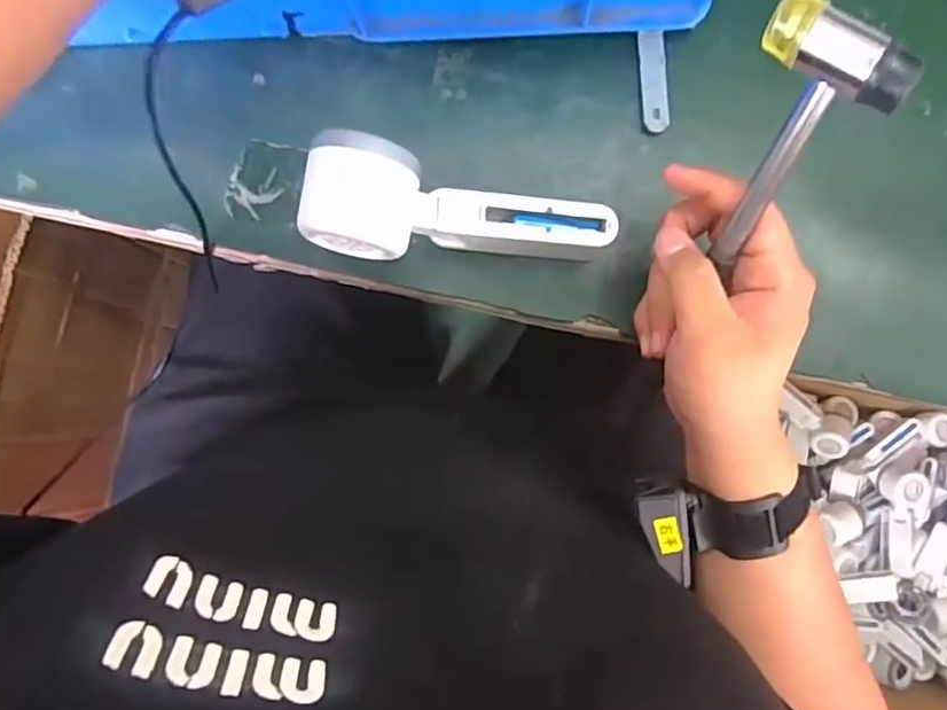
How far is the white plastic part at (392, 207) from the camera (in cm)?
37.6
